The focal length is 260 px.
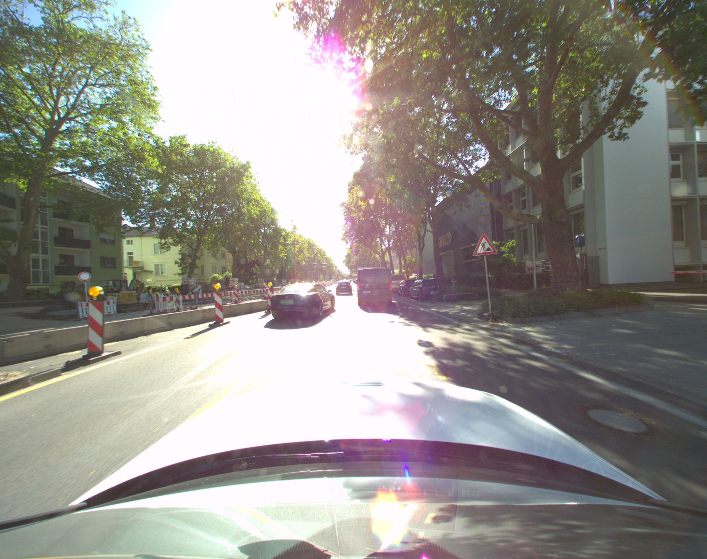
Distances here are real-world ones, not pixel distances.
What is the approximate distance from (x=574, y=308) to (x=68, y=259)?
43540 millimetres

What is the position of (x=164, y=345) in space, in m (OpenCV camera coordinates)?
(-4.86, 1.67, 6.65)

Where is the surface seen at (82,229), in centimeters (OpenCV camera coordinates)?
(-3013, -517, 2885)

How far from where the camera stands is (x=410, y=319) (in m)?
9.80

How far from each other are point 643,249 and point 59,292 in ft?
145

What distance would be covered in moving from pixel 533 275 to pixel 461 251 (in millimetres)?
4958

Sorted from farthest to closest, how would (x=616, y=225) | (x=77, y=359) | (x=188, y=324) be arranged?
(x=616, y=225) → (x=188, y=324) → (x=77, y=359)

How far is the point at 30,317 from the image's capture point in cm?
1397

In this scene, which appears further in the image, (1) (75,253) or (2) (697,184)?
(1) (75,253)

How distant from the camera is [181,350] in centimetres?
609

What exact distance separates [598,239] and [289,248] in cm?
5197

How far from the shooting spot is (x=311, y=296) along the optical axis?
32.5 feet

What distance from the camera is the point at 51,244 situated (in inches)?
994

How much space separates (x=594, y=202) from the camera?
17.3m

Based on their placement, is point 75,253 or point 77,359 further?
point 75,253

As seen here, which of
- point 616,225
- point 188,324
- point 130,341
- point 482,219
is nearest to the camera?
point 130,341

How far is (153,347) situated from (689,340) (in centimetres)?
1165

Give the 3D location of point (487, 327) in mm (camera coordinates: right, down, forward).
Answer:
(3898, 1483, 7971)

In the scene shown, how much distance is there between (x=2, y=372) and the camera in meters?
4.79

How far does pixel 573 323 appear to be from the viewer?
7.49 meters

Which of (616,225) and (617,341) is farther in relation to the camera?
(616,225)

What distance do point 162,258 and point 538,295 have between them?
173ft

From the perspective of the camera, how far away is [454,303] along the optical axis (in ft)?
46.6
